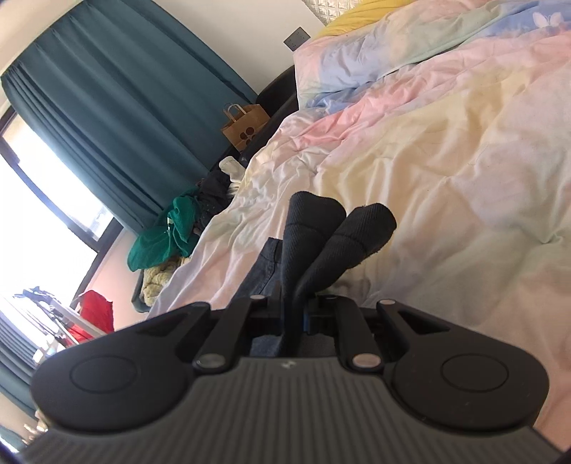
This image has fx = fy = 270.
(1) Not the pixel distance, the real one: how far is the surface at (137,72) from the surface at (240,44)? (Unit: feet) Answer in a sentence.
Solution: The distance is about 2.4 feet.
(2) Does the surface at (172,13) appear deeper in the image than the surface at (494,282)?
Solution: yep
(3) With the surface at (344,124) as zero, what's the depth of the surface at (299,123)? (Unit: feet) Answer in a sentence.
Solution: I'd say 0.5 feet.
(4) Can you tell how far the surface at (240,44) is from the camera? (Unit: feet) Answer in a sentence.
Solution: The camera is 4.9 feet from the surface at (240,44).
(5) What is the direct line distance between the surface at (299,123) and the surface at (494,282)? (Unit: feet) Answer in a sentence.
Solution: I'd say 2.1 feet.
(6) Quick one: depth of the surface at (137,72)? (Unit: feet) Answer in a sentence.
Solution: It's roughly 4.6 feet from the lens.
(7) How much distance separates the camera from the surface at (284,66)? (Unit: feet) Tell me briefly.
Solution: Looks like 4.9 feet.
